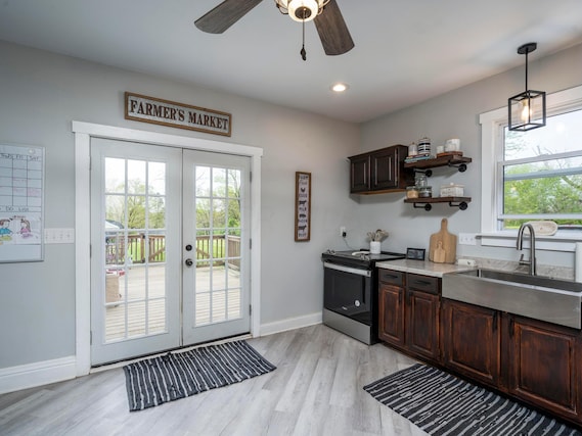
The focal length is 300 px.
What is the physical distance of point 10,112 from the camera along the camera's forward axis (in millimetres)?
2416

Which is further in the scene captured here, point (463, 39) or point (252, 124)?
point (252, 124)

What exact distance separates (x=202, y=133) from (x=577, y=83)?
3.30 metres

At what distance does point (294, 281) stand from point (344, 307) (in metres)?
0.68

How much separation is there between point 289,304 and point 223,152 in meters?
1.98

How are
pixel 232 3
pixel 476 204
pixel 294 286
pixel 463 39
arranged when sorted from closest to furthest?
pixel 232 3 → pixel 463 39 → pixel 476 204 → pixel 294 286

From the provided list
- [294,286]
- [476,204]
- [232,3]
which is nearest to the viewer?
[232,3]

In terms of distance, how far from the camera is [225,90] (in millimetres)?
3280

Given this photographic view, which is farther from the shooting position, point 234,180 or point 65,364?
point 234,180

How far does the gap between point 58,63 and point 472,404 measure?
166 inches

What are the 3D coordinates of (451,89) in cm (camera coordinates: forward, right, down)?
(319, 170, -136)

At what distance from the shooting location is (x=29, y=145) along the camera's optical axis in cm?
247

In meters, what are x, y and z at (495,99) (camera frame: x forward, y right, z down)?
(2.86, 1.94, -1.13)

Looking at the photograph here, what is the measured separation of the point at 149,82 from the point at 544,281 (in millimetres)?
3895

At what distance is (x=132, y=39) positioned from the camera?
7.73 feet

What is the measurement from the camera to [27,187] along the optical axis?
2.46 m

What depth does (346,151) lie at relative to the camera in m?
4.26

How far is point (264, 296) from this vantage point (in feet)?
11.7

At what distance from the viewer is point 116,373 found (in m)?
2.66

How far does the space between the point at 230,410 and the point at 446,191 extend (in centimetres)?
273

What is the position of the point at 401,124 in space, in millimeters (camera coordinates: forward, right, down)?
(3790, 1384, -1178)

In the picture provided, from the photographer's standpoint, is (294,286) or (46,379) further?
(294,286)

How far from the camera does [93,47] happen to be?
8.11 feet
